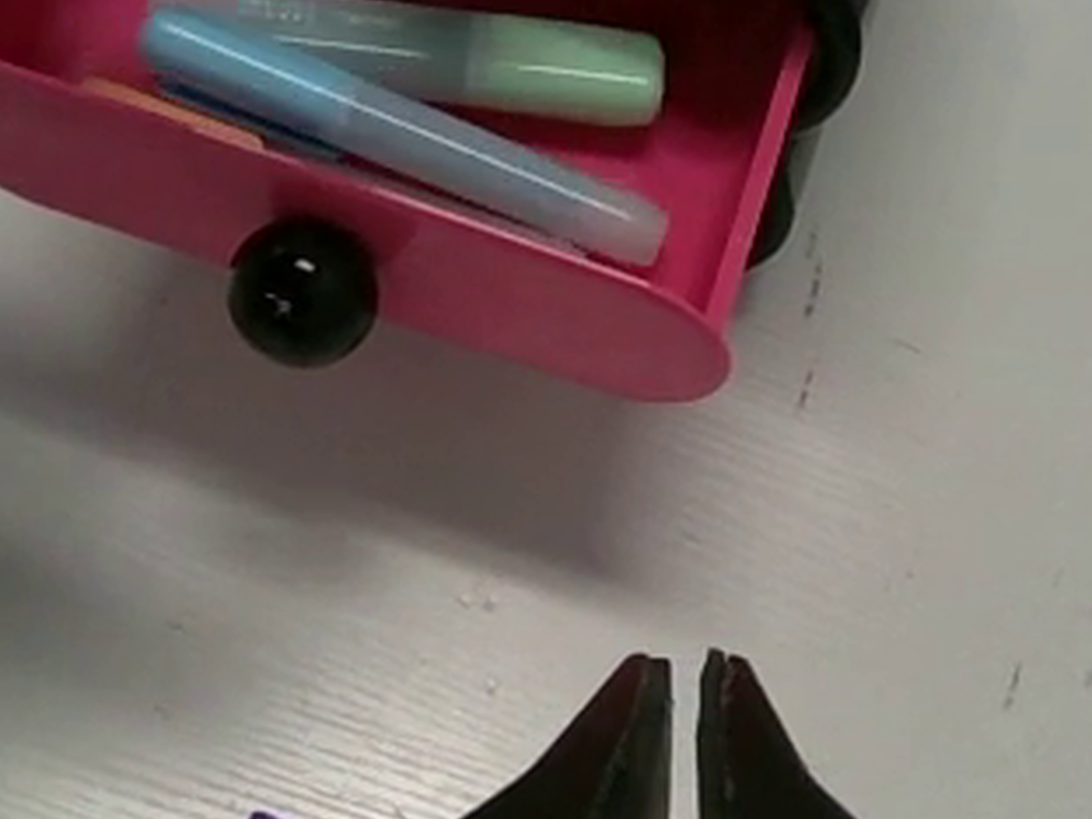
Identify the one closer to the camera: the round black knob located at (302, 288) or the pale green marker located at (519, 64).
the round black knob

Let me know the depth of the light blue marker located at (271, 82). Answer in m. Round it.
0.30m

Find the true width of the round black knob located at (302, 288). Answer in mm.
29mm

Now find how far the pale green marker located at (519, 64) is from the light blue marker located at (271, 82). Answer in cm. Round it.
6cm

